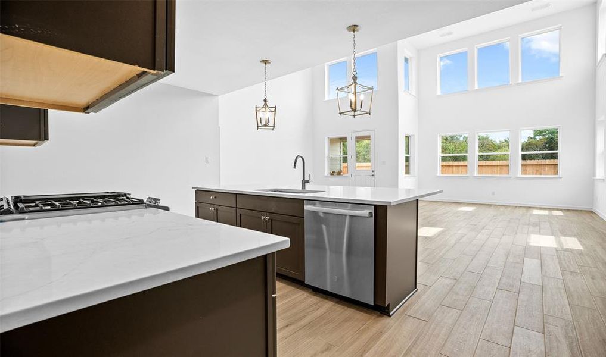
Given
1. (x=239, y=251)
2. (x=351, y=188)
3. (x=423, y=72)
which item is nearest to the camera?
(x=239, y=251)

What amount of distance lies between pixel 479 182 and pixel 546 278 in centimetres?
591

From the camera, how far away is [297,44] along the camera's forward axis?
10.9 feet

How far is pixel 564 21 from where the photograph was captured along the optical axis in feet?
22.5

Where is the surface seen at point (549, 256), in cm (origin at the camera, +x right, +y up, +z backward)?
(283, -90, -342)

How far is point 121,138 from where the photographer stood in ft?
13.8

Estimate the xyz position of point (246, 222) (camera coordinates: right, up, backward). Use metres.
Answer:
(-0.56, -0.43, -2.93)

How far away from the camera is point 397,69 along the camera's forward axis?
25.2ft

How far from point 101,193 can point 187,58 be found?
2387 millimetres

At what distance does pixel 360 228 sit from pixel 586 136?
25.0 feet

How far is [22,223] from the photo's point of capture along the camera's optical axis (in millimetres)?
1132

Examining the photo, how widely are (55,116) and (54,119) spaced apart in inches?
1.3

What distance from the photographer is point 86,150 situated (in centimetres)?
384

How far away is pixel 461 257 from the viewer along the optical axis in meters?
3.44

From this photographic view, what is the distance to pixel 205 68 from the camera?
13.4ft

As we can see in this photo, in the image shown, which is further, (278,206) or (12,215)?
(278,206)

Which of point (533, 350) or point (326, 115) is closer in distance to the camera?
point (533, 350)

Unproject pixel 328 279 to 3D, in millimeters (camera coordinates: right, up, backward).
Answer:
(197, -800, -2348)

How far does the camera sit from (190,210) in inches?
203

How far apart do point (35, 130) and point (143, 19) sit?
5.22 ft

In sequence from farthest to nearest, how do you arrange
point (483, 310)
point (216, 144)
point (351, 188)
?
1. point (216, 144)
2. point (351, 188)
3. point (483, 310)

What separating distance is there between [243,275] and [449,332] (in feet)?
5.49

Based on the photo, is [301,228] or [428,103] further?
[428,103]
